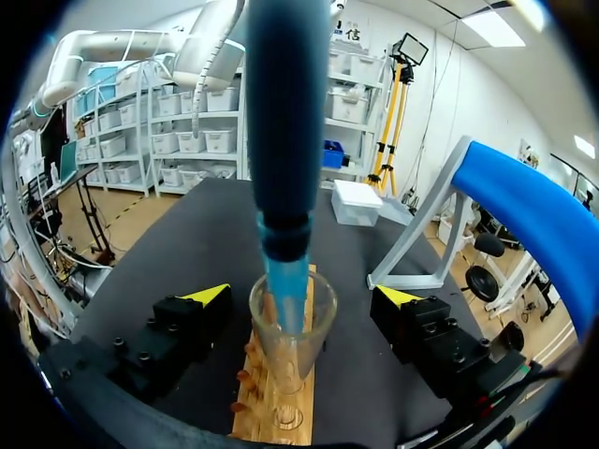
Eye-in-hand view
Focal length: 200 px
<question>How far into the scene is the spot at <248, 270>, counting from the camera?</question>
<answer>0.313 m.</answer>
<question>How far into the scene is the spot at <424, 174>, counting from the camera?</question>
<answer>2.229 m.</answer>
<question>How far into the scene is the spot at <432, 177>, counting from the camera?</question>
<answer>2.242 m.</answer>
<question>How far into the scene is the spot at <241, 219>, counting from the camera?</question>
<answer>0.439 m.</answer>
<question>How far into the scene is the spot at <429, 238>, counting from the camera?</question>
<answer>1.898 m.</answer>
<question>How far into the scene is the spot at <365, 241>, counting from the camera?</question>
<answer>0.417 m.</answer>
